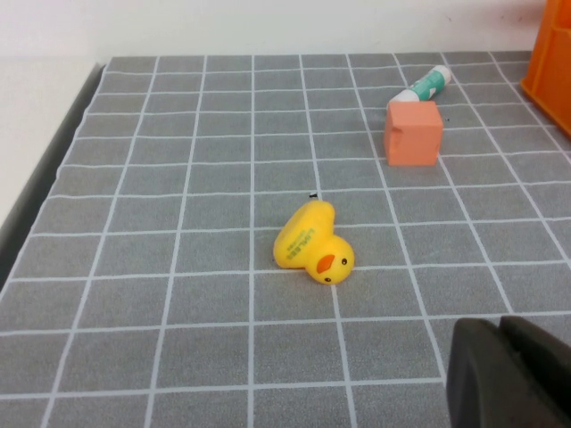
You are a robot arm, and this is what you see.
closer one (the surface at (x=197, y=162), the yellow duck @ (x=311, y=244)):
the yellow duck @ (x=311, y=244)
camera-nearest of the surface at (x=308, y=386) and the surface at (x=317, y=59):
the surface at (x=308, y=386)
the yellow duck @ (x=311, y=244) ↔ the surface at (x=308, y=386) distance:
0.079 m
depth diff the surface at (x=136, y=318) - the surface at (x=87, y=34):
-0.274 m
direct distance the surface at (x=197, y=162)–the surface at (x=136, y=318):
0.164 m
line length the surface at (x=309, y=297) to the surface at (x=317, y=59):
0.350 m
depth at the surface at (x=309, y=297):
0.327 m
